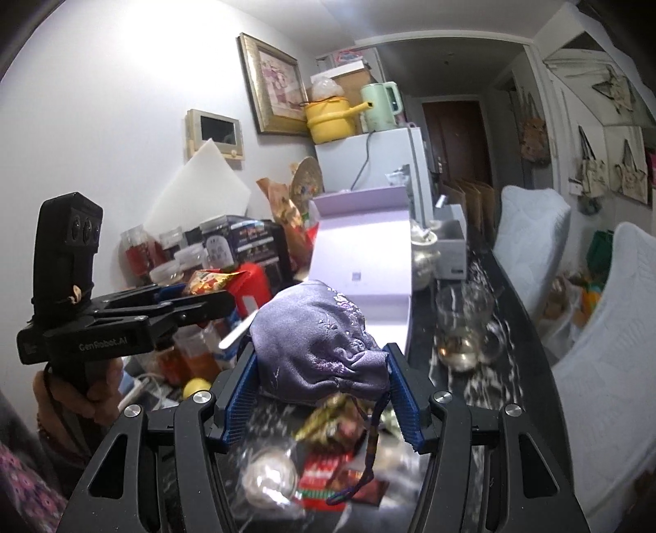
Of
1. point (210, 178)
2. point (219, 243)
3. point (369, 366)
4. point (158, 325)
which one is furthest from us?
point (210, 178)

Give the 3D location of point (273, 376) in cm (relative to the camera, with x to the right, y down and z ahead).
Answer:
(-2.0, 3.9, 9.5)

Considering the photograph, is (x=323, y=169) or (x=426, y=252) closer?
(x=426, y=252)

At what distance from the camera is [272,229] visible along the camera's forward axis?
1.848 ft

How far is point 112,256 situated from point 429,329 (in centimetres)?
66.1

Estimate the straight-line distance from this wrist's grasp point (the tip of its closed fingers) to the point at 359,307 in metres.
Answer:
0.371

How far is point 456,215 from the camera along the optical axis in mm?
674

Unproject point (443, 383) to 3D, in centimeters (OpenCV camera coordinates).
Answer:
(17.5, 15.1, 31.6)

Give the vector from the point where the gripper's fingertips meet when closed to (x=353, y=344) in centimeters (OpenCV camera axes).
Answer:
(1.1, -1.0, -3.0)

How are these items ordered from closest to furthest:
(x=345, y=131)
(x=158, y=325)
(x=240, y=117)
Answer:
(x=158, y=325)
(x=240, y=117)
(x=345, y=131)

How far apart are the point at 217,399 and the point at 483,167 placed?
13.484 ft

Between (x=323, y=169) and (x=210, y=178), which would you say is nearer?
(x=210, y=178)

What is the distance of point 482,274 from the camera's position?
22.29 inches

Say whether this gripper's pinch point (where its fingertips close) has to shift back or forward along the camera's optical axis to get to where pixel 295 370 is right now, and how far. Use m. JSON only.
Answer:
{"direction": "back", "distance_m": 0.036}

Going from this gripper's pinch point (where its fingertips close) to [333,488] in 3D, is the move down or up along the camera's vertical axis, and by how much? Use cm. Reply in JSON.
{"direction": "down", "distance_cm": 18.7}

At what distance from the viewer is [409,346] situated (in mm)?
411

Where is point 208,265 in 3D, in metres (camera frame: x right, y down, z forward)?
(-0.212, -0.027, 0.437)

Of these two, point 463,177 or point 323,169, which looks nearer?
point 323,169

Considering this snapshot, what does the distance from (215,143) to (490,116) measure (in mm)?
3707

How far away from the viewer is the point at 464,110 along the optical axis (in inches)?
103.97

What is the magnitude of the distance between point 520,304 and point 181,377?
709 mm

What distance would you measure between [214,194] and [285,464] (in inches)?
26.00

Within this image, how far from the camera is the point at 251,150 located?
32.01 inches

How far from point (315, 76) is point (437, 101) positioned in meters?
2.848

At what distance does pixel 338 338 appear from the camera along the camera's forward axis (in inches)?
3.79

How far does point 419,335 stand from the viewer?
0.430 metres

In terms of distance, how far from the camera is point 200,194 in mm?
593
